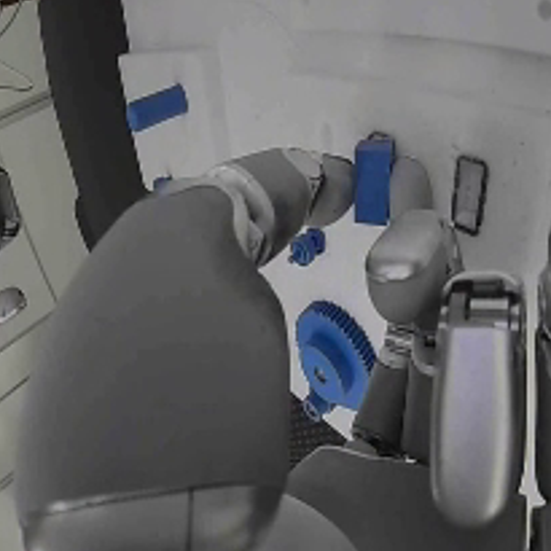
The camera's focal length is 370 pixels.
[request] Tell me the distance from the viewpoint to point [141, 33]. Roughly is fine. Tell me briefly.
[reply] The picture puts point [141, 33] at a depth of 28 centimetres.
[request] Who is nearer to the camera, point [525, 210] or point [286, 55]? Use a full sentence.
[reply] Weighing point [525, 210] against point [286, 55] for camera distance, the nearer is point [525, 210].
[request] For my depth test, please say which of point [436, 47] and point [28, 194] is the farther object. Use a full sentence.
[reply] Comparing how far point [436, 47] and point [28, 194] are from the camera, the farther is point [28, 194].
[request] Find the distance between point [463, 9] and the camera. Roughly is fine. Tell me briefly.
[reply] Along the camera's viewing axis, point [463, 9] is 9 centimetres out.
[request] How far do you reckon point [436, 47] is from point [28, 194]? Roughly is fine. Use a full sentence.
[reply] Point [28, 194] lies at a distance from point [436, 47] of about 184 centimetres.
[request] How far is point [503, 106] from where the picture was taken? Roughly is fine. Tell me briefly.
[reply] Point [503, 106] appears at a camera distance of 10 centimetres.
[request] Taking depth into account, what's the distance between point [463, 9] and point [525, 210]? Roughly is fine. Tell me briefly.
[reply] The distance separating point [463, 9] and point [525, 210] is roughly 6 centimetres.
